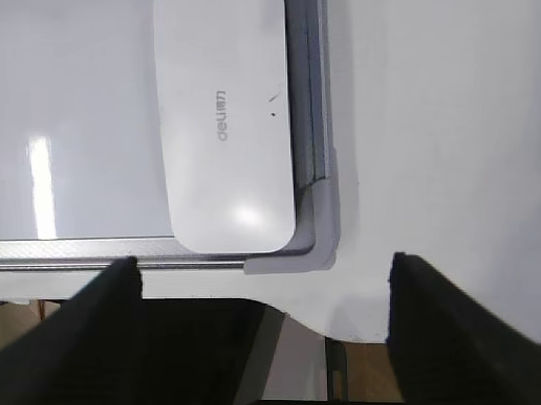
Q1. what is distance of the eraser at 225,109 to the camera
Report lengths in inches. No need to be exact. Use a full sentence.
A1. From where the picture was taken, the eraser at 225,109 is about 9 in away.

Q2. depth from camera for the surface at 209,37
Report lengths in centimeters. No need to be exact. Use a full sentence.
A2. The surface at 209,37 has a depth from the camera of 23 cm.

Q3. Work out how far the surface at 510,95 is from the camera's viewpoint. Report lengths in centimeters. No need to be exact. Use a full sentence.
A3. The range from the camera to the surface at 510,95 is 25 cm.

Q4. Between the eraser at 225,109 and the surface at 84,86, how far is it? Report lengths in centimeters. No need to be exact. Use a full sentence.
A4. The eraser at 225,109 lies at a distance from the surface at 84,86 of about 9 cm.

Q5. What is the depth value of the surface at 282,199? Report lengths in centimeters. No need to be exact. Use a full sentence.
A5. The surface at 282,199 lies at roughly 24 cm from the camera.

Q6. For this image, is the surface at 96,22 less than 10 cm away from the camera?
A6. no

